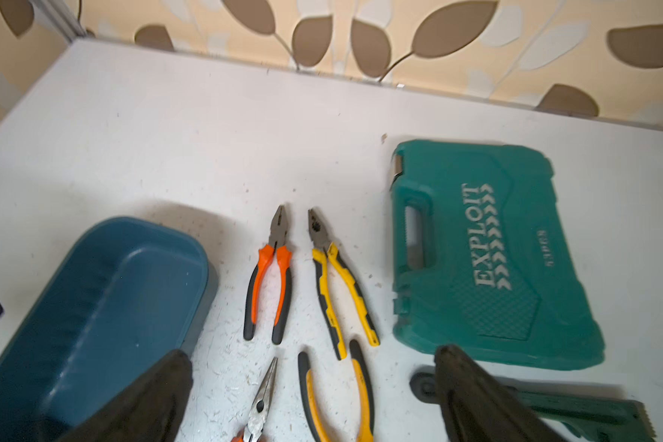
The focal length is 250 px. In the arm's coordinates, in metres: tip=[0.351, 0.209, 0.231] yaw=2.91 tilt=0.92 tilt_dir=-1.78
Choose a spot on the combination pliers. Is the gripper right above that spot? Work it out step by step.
Combination pliers: at (284, 281)
Where the gripper would land: (319, 359)
Gap right in the picture: about -0.042 m
Gap up in the picture: about 0.081 m
Picture right, in the arm's axes = (cos(yaw), sin(yaw)) = (cos(2.91), sin(2.91)) = (-0.973, 0.230)
Picture up, in the arm's axes = (-sin(yaw), cos(yaw)) = (-0.230, -0.973)
Move = gap right * picture right + gap up * picture up = -0.042 * (-0.973, 0.230) + 0.081 * (-0.230, -0.973) = (0.022, -0.088) m
New position = tip + move = (0.351, 0.209) + (0.022, -0.088) = (0.373, 0.121) m
Length of the move = sqrt(0.022^2 + (-0.088)^2) = 0.091 m
Lined up (within 0.02 m)? 0.091 >= 0.02, so no
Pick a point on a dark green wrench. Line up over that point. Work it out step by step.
Dark green wrench: at (565, 405)
Where the gripper would land: (319, 359)
Gap right in the picture: about 0.254 m
Gap up in the picture: about -0.039 m
Picture right, in the arm's axes = (cos(yaw), sin(yaw)) = (cos(2.91), sin(2.91)) = (-0.973, 0.230)
Picture up, in the arm's axes = (-sin(yaw), cos(yaw)) = (-0.230, -0.973)
Move = gap right * picture right + gap up * picture up = 0.254 * (-0.973, 0.230) + (-0.039) * (-0.230, -0.973) = (-0.238, 0.096) m
New position = tip + move = (0.351, 0.209) + (-0.238, 0.096) = (0.113, 0.305) m
Length of the move = sqrt((-0.238)^2 + 0.096^2) = 0.257 m
Already lined up (within 0.02 m)? 0.257 >= 0.02, so no
